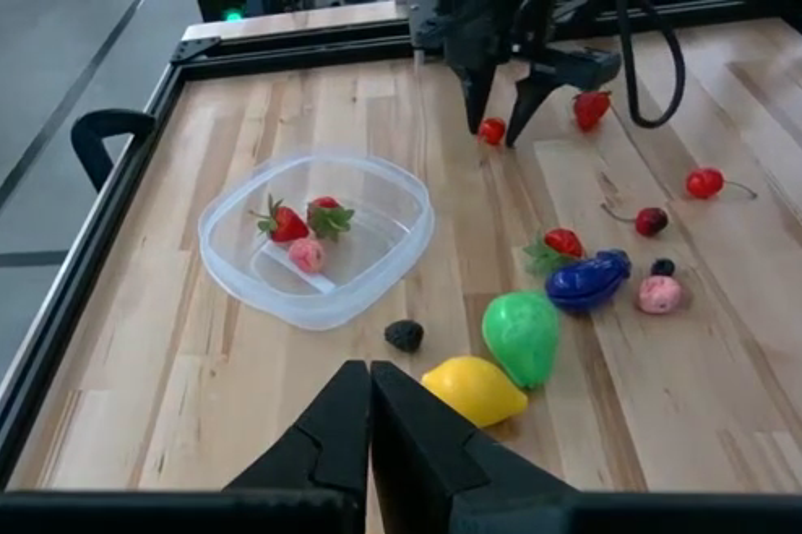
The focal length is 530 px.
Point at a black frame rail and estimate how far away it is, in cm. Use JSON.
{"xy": [211, 57], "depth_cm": 74.9}
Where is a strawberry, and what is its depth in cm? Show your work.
Location: (330, 216)
Edge pixels: (307, 208), (348, 229)
Apparent size = sqrt((348 - 307)**2 + (229 - 208)**2) = 46 px
Actual size ~ 4.2 cm
Depth = focal length * actual size / apparent size = 530 * 4.2 / 46 = 48.4 cm
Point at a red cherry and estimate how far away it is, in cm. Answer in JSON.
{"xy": [492, 129], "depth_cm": 53.0}
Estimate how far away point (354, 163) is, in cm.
54.8
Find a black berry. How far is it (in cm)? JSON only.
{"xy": [406, 333], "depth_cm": 38.1}
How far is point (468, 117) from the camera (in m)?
0.54
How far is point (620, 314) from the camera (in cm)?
38.5
